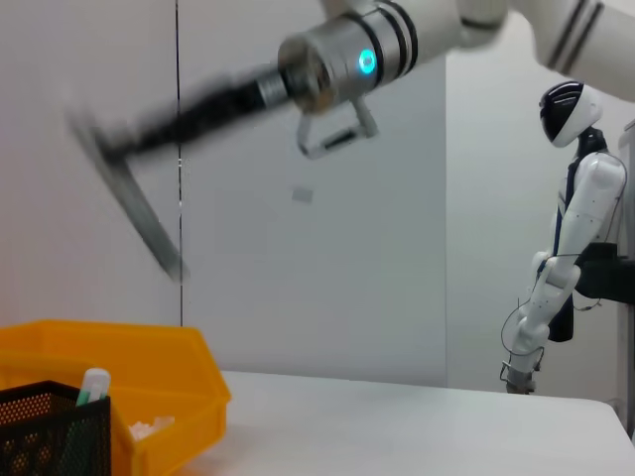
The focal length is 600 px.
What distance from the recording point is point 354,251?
85.8cm

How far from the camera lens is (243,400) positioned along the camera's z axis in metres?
0.744

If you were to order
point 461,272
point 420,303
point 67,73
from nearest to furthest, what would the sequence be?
point 67,73, point 420,303, point 461,272

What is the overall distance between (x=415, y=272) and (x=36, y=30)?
54.6cm

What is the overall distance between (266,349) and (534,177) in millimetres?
1754

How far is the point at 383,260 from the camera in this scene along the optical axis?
0.849 metres

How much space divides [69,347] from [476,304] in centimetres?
200.0

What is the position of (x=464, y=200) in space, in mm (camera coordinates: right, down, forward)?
(601, -157, 2366)

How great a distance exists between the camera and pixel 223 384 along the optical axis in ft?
1.803

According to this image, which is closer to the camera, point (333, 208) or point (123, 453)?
point (123, 453)

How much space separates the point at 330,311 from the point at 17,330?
41.9 centimetres

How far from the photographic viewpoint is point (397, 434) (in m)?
0.621

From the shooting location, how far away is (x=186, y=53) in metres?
0.899

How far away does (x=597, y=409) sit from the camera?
2.312 ft

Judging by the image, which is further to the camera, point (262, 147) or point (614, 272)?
point (614, 272)

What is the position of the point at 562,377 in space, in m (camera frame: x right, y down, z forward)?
(0.970, 0.528, 2.358)

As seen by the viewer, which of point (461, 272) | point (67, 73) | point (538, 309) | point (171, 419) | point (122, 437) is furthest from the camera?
point (461, 272)

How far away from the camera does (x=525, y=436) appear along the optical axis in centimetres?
61.5

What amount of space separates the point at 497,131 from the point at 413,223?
1651 mm

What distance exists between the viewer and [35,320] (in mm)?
647

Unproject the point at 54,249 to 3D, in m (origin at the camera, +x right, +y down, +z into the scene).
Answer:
(-0.283, 0.009, 0.673)

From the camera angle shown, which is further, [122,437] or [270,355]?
[270,355]

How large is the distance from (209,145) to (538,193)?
1758 millimetres
